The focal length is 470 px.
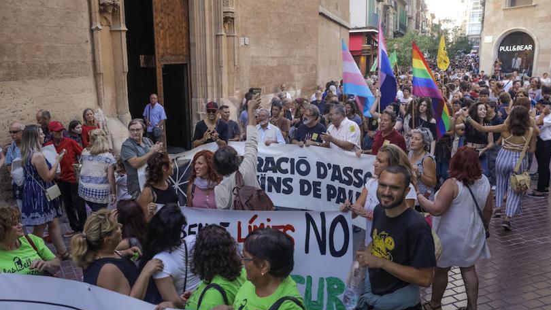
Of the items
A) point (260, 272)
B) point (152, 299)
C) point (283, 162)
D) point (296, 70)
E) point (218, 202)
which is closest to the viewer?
point (260, 272)

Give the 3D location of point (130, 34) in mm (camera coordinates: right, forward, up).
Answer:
(-3819, 12376, 3174)

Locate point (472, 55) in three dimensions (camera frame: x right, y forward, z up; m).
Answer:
(23.39, 56.70, 11.84)

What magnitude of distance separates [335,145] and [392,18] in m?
52.4

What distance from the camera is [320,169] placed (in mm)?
6136

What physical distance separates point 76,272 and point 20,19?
4.33 meters

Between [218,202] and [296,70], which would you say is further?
[296,70]

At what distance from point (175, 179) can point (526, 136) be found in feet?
16.2

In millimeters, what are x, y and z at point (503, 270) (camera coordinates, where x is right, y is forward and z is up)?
(2692, 5623, -1369)

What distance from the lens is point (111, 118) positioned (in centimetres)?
943

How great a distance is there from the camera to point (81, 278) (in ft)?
17.8

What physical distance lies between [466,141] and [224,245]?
7.09 meters

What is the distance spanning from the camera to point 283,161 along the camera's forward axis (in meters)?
6.32

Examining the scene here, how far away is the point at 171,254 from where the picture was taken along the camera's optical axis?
117 inches

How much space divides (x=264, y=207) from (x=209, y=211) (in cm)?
48

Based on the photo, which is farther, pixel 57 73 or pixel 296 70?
pixel 296 70

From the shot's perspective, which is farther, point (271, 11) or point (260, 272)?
point (271, 11)

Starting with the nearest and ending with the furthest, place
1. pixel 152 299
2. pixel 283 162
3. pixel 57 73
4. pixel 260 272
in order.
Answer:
pixel 260 272 < pixel 152 299 < pixel 283 162 < pixel 57 73

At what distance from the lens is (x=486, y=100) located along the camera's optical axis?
9.76 m

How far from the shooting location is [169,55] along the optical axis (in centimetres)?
1154

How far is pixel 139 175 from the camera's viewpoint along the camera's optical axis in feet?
18.6

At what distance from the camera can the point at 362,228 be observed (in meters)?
5.49

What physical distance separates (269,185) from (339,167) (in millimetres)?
968
